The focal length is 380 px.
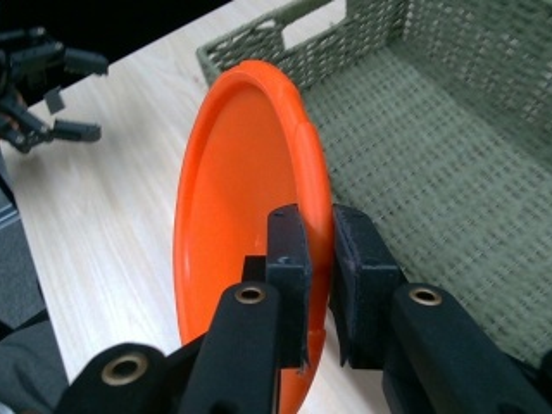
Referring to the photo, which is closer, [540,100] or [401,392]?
[401,392]

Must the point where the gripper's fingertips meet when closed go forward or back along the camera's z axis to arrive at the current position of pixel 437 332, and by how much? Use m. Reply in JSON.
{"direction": "back", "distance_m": 0.054}

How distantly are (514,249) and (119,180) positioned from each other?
41.3 centimetres

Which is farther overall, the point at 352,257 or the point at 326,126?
the point at 326,126

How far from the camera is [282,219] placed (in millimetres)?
93

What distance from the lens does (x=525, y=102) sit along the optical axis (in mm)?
368

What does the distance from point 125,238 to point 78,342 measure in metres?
0.108

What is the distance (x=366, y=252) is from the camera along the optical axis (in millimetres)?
78

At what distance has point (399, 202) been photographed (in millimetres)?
362

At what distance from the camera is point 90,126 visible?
0.368m

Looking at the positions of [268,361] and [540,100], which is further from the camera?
[540,100]

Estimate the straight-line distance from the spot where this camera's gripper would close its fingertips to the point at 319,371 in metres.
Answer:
0.232

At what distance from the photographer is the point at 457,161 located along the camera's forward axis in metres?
0.374

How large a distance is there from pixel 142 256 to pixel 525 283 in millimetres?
353

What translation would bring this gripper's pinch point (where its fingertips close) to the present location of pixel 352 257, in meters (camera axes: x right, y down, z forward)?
(0.007, 0.004, -0.035)

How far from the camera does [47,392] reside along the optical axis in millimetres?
413

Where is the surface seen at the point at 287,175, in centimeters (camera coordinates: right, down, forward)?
(0.5, -1.4, 16.6)

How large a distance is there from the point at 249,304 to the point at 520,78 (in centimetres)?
40.5

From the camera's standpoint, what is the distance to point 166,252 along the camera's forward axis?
38.1 centimetres

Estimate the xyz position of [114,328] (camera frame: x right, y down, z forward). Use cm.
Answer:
(-15.1, 11.4, 35.1)

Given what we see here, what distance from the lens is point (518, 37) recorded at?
339 mm

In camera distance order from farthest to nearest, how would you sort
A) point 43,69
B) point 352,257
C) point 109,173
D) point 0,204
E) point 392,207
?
point 0,204 > point 109,173 > point 43,69 > point 392,207 > point 352,257

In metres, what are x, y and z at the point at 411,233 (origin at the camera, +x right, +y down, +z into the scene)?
(0.125, 0.025, 0.345)

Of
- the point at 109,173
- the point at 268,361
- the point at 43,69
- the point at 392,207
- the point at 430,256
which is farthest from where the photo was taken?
the point at 109,173

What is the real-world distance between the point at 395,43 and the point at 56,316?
1.604ft

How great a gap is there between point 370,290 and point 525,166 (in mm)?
367

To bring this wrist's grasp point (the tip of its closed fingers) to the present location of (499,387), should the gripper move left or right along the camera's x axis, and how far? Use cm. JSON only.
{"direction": "right", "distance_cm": 1.9}
